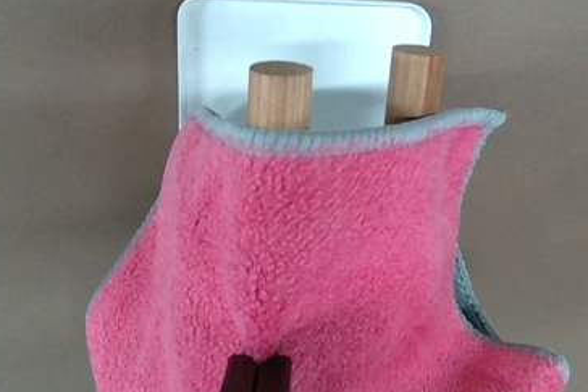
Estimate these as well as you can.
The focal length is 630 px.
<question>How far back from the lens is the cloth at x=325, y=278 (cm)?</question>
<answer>16.1 cm</answer>
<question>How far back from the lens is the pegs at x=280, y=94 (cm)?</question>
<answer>14.2 cm</answer>
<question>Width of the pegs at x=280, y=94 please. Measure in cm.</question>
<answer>1.5 cm</answer>
